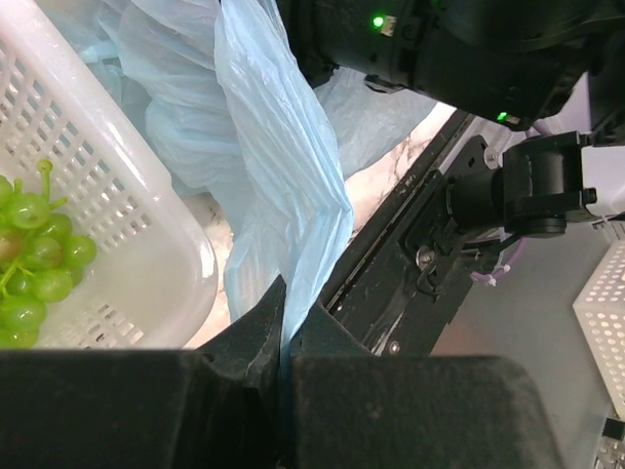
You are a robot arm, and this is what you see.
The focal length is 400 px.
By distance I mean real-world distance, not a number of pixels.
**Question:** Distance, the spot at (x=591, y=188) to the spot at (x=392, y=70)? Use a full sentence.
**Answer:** The segment joining the spot at (x=591, y=188) and the spot at (x=392, y=70) has a length of 243 millimeters.

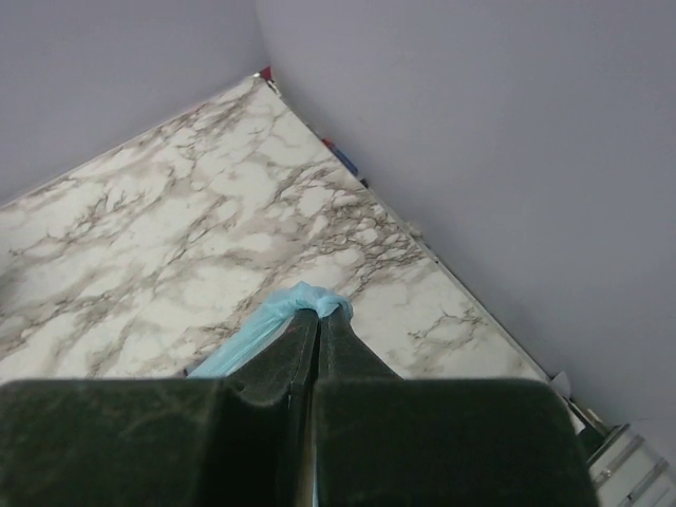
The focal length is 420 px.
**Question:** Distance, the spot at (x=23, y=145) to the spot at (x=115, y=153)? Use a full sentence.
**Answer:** The segment joining the spot at (x=23, y=145) and the spot at (x=115, y=153) has a length of 116 millimeters.

